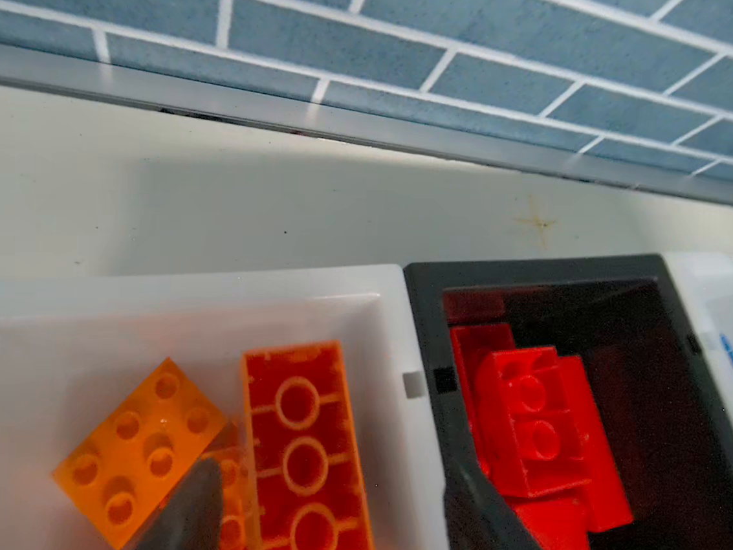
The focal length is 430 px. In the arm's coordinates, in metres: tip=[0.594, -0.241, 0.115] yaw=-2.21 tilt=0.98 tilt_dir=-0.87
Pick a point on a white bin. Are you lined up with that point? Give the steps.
White bin: at (182, 290)
Where the gripper would land if lowered straight down: (254, 460)
Gap right in the picture ≈ -0.036 m
Gap up in the picture ≈ 0.038 m
Picture right, in the arm's axes = (cos(yaw), sin(yaw)) = (cos(-2.21), sin(-2.21)) = (-0.597, -0.803)
Picture up, in the arm's axes = (-sin(yaw), cos(yaw)) = (0.803, -0.597)
Move = gap right × picture right + gap up × picture up = -0.036 × (-0.597, -0.803) + 0.038 × (0.803, -0.597) = (0.052, 0.006) m
New position = tip + move = (0.594, -0.241) + (0.052, 0.006) = (0.646, -0.235) m
Distance to move = √(0.052² + 0.006²) = 0.052 m
Lined up (within 0.02 m)? 0.052 ≥ 0.02, so no
